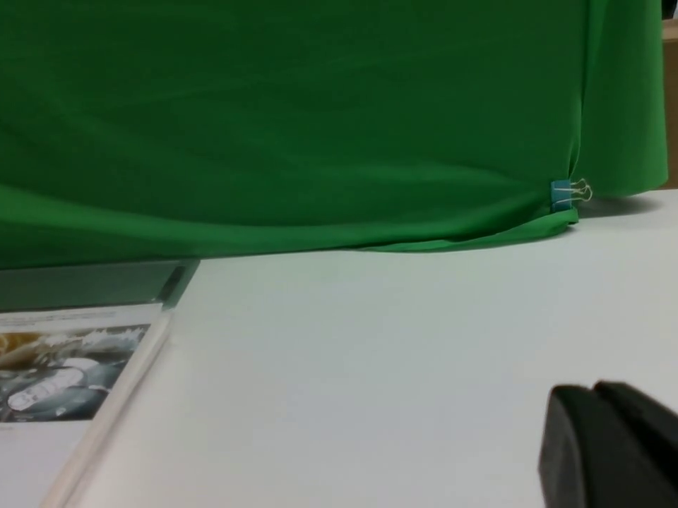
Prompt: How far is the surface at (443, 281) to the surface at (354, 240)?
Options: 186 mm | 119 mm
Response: 119 mm

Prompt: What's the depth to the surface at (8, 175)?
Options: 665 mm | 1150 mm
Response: 665 mm

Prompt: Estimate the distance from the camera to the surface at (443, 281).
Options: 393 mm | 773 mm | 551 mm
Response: 551 mm

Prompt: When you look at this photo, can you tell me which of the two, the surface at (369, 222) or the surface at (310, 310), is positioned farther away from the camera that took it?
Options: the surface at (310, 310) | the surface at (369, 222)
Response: the surface at (369, 222)

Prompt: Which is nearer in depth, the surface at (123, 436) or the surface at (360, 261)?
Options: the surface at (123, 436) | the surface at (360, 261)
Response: the surface at (123, 436)

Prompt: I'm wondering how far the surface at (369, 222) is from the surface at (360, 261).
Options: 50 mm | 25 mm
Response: 50 mm

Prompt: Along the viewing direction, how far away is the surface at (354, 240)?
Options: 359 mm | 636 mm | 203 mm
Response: 636 mm

